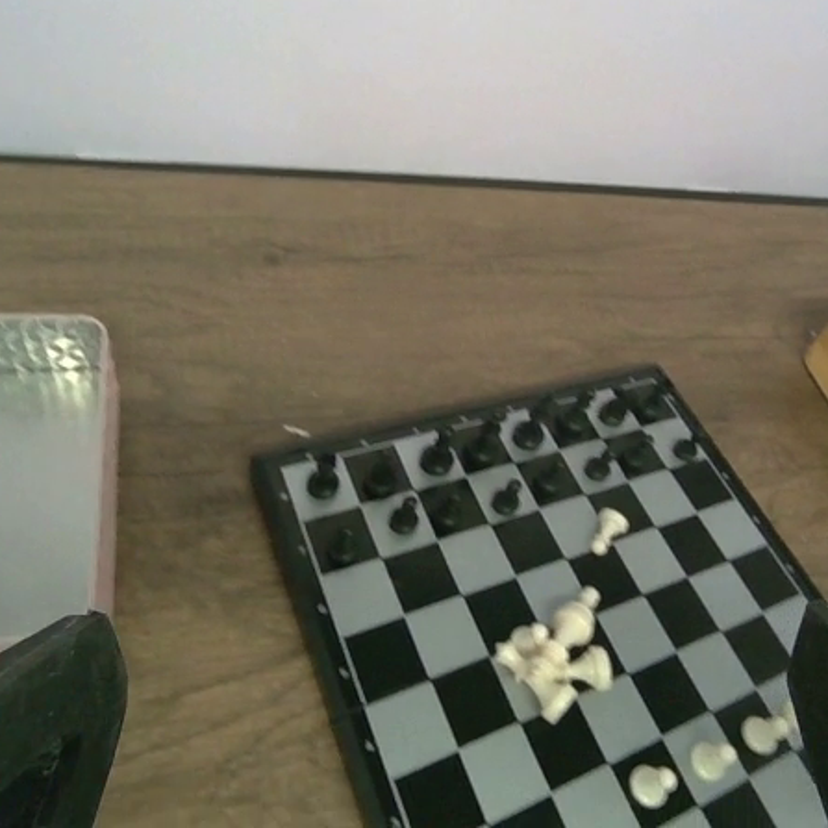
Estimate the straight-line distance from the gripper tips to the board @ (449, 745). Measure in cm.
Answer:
The board @ (449, 745) is 25.6 cm away.
